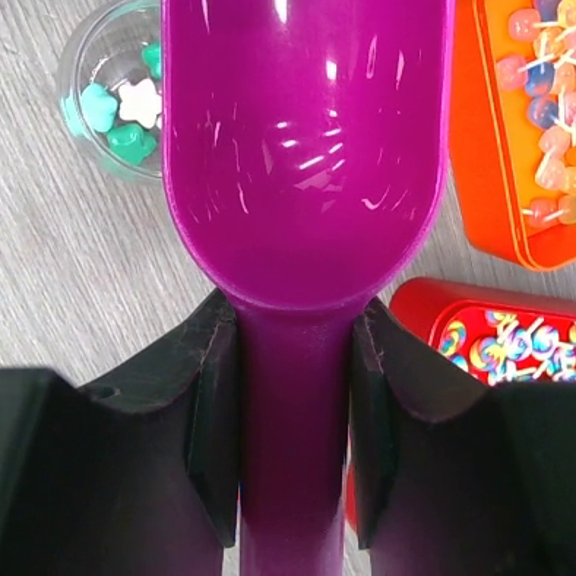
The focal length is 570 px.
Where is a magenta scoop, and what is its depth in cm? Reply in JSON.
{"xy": [307, 94], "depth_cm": 13.1}
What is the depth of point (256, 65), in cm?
12.9
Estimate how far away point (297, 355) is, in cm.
11.3
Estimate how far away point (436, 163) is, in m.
0.120
